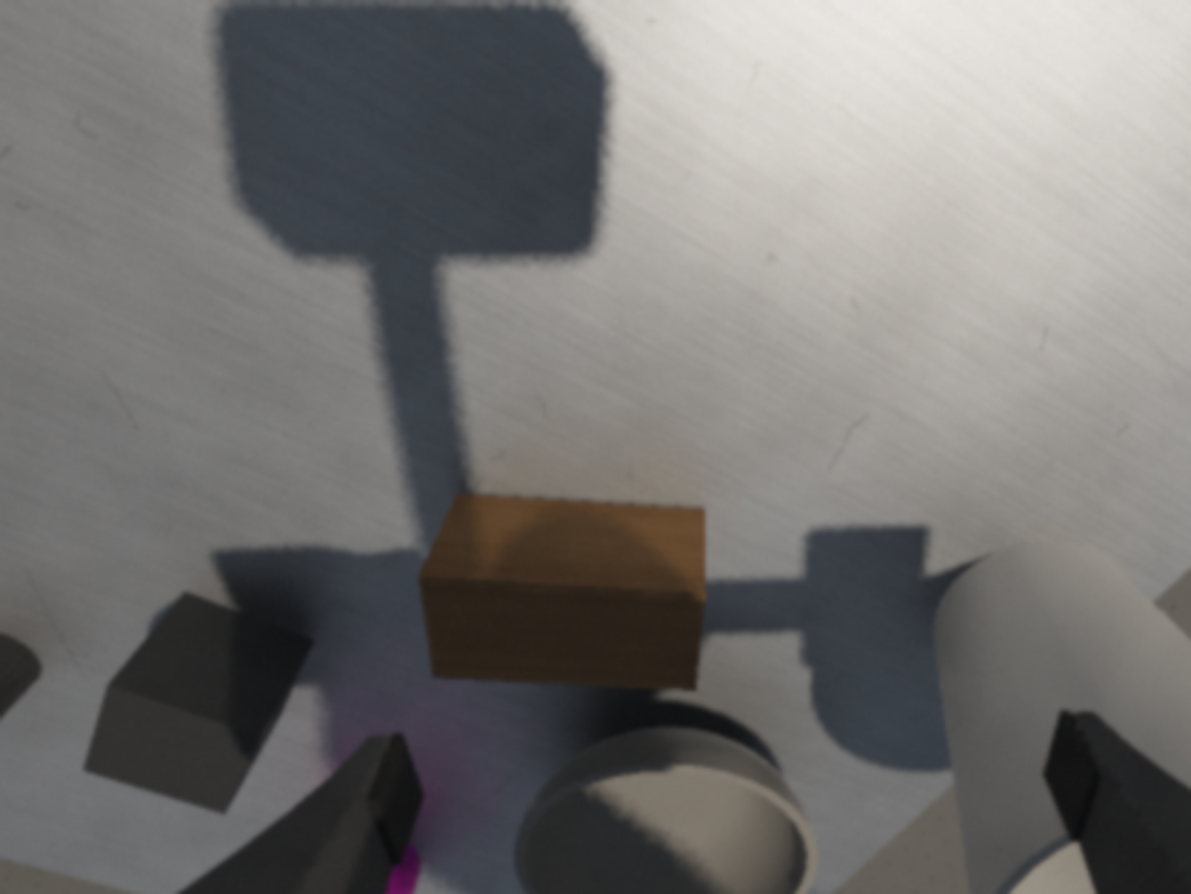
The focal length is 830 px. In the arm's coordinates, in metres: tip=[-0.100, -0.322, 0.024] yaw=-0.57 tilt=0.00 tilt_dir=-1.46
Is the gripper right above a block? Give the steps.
Block: at (566, 592)
Where the gripper would land: (723, 502)
Error right in the picture: about -0.034 m
Error up in the picture: about 0.001 m
Picture right, in the arm's axes = (cos(yaw), sin(yaw)) = (cos(-0.57), sin(-0.57)) = (0.842, -0.540)
Picture up, in the arm's axes = (-sin(yaw), cos(yaw)) = (0.540, 0.842)
Move = error right * picture right + error up * picture up = -0.034 * (0.842, -0.540) + 0.001 * (0.540, 0.842) = (-0.028, 0.019) m
Target = tip + move = (-0.100, -0.322) + (-0.028, 0.019) = (-0.128, -0.303) m
Distance to move = sqrt((-0.028)^2 + 0.019^2) = 0.034 m
Lined up (within 0.02 m)? 0.034 >= 0.02, so no
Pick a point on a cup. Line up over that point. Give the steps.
Cup: at (1163, 698)
Where the gripper would land: (723, 502)
Error right in the picture: about 0.084 m
Error up in the picture: about -0.007 m
Picture right, in the arm's axes = (cos(yaw), sin(yaw)) = (cos(-0.57), sin(-0.57)) = (0.842, -0.540)
Picture up, in the arm's axes = (-sin(yaw), cos(yaw)) = (0.540, 0.842)
Move = error right * picture right + error up * picture up = 0.084 * (0.842, -0.540) + (-0.007) * (0.540, 0.842) = (0.067, -0.051) m
Target = tip + move = (-0.100, -0.322) + (0.067, -0.051) = (-0.033, -0.373) m
Distance to move = sqrt(0.067^2 + (-0.051)^2) = 0.084 m
Lined up to begin with (within 0.02 m)? 0.084 >= 0.02, so no
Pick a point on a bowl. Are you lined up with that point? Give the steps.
Bowl: at (666, 841)
Where the gripper would land: (723, 502)
Error right in the picture: about -0.021 m
Error up in the picture: about -0.130 m
Picture right, in the arm's axes = (cos(yaw), sin(yaw)) = (cos(-0.57), sin(-0.57)) = (0.842, -0.540)
Picture up, in the arm's axes = (-sin(yaw), cos(yaw)) = (0.540, 0.842)
Move = error right * picture right + error up * picture up = -0.021 * (0.842, -0.540) + (-0.130) * (0.540, 0.842) = (-0.088, -0.098) m
Target = tip + move = (-0.100, -0.322) + (-0.088, -0.098) = (-0.188, -0.420) m
Distance to move = sqrt((-0.088)^2 + (-0.098)^2) = 0.132 m
Lined up (within 0.02 m)? 0.132 >= 0.02, so no
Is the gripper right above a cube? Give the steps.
Cube: at (195, 704)
Where the gripper would land: (723, 502)
Error right in the picture: about -0.129 m
Error up in the picture: about -0.033 m
Picture right, in the arm's axes = (cos(yaw), sin(yaw)) = (cos(-0.57), sin(-0.57)) = (0.842, -0.540)
Picture up, in the arm's axes = (-sin(yaw), cos(yaw)) = (0.540, 0.842)
Move = error right * picture right + error up * picture up = -0.129 * (0.842, -0.540) + (-0.033) * (0.540, 0.842) = (-0.126, 0.042) m
Target = tip + move = (-0.100, -0.322) + (-0.126, 0.042) = (-0.226, -0.280) m
Distance to move = sqrt((-0.126)^2 + 0.042^2) = 0.133 m
Lined up (within 0.02 m)? 0.133 >= 0.02, so no
